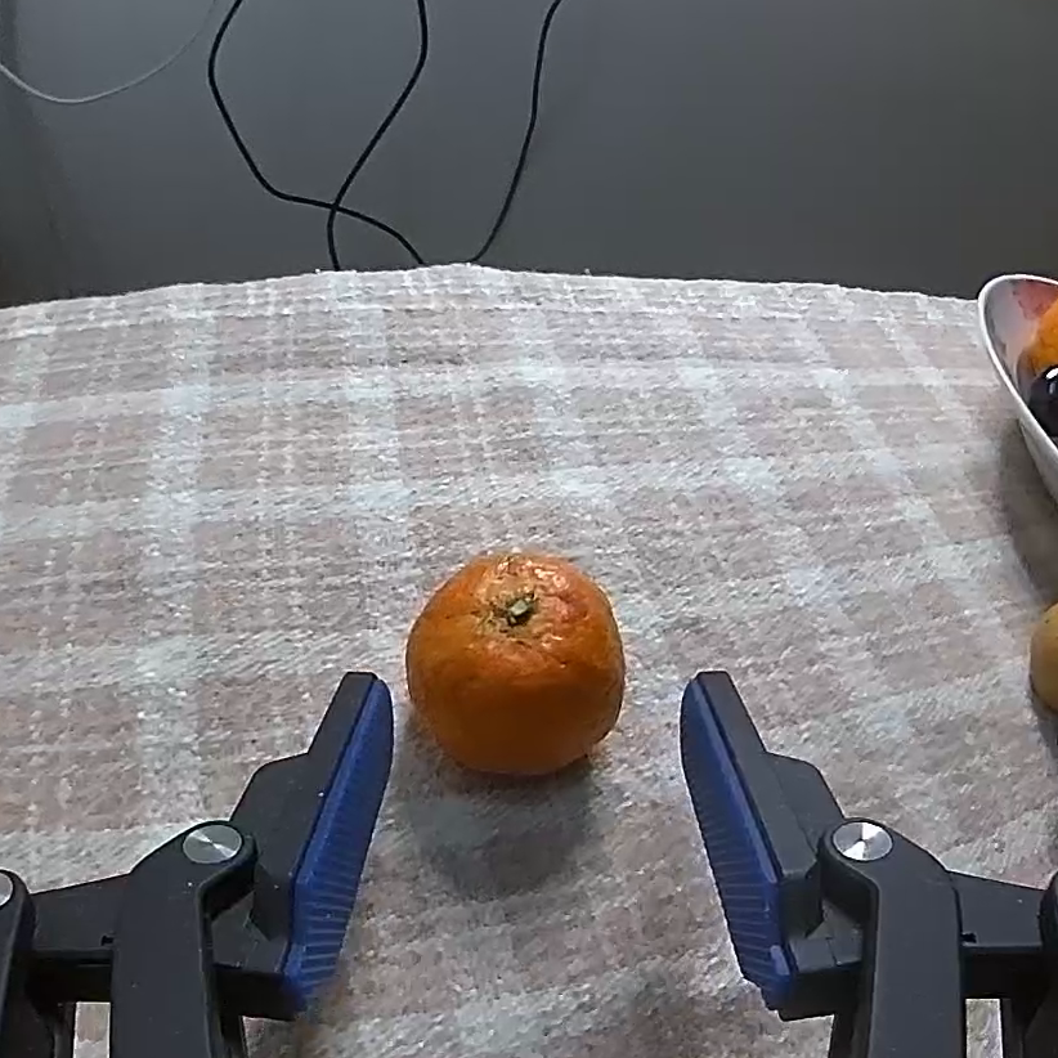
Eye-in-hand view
(1) will need to grip the mandarin, how wide is it
Roughly is fine.
Solution: 4 cm
(2) Is the mandarin or the table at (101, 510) the nearer one?
(A) the table
(B) the mandarin
Solution: B
